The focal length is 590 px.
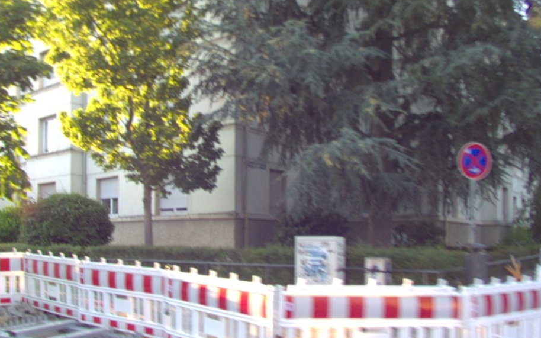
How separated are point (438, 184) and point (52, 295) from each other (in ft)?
29.9

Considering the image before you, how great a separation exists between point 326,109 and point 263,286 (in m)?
4.27

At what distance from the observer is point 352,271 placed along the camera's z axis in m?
10.3

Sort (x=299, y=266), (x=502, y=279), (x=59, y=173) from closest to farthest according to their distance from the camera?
(x=502, y=279) → (x=299, y=266) → (x=59, y=173)

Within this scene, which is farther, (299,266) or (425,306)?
(299,266)

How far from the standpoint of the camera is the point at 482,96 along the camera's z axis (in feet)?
41.4

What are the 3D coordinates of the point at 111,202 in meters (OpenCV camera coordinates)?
(-6.65, 1.32, 24.17)

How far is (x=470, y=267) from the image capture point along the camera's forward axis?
33.2 ft

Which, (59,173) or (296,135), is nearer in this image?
(296,135)

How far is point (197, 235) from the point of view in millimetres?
20771

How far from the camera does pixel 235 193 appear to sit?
66.0ft

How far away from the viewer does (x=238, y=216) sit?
2004 centimetres

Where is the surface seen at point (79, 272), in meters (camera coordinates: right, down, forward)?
(-2.98, 1.55, 8.82)

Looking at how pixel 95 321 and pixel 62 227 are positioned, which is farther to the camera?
pixel 62 227

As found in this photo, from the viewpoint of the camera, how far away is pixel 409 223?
65.8ft

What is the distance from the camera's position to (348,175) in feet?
45.5

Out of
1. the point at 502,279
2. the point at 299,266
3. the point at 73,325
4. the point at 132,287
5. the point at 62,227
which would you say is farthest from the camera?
the point at 62,227

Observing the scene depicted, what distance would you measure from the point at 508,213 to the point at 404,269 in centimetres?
2411

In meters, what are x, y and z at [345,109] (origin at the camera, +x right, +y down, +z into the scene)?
(1.57, -1.21, 13.32)

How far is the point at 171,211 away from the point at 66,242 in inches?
212

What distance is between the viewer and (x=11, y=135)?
9.93 meters

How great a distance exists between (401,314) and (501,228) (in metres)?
25.0

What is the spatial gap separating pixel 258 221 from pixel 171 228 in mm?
3268
